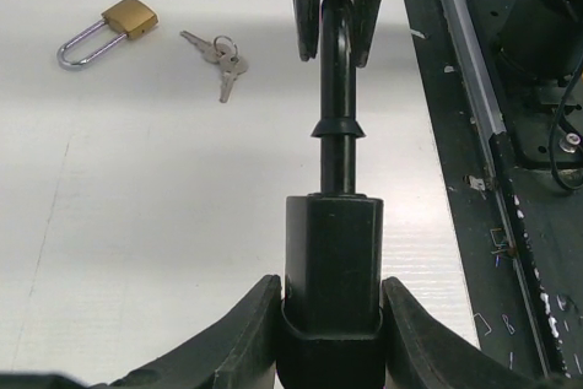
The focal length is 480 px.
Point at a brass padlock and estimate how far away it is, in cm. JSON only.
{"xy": [130, 17], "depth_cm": 34.0}
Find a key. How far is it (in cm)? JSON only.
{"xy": [233, 66], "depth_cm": 34.1}
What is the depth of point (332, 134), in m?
0.115
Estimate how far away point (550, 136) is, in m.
0.306
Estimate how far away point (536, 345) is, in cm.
28.4
